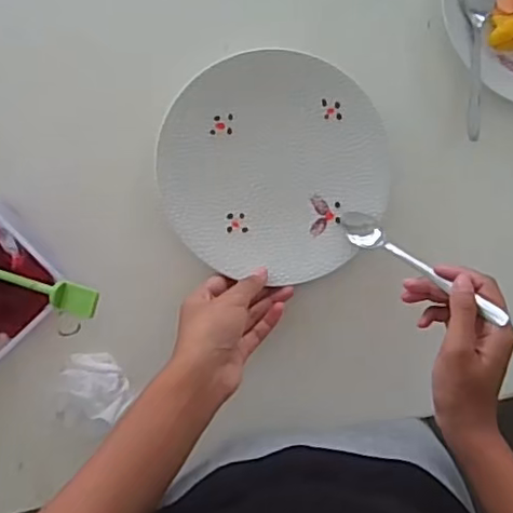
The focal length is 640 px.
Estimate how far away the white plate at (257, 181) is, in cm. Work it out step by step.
Opposite edges: (274, 48), (274, 285)
Physical size ~ 21.3 cm
Apparent size = 285 - 48 = 237 px
Distance = focal length * physical size / apparent size = 640 * 21.3 / 237 = 57.5 cm
